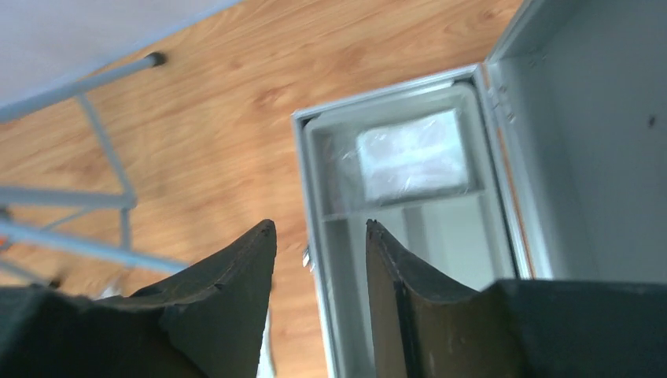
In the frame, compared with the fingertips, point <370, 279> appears lower.
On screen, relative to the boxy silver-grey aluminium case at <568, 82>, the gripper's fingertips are lower.
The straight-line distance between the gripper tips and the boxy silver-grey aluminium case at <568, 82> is 7.6 inches.
